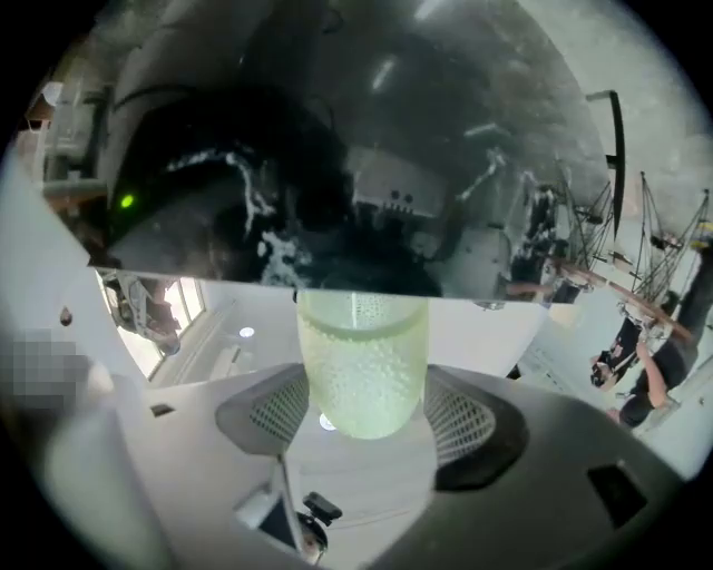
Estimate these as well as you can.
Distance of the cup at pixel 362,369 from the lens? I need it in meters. The cup at pixel 362,369 sits about 0.078 m away.
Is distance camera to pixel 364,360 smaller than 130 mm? yep
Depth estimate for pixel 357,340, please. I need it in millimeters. 75 mm from the camera.
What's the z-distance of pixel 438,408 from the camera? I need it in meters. Roughly 0.081 m.
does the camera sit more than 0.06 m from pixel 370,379 yep
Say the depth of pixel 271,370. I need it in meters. That's 0.082 m.
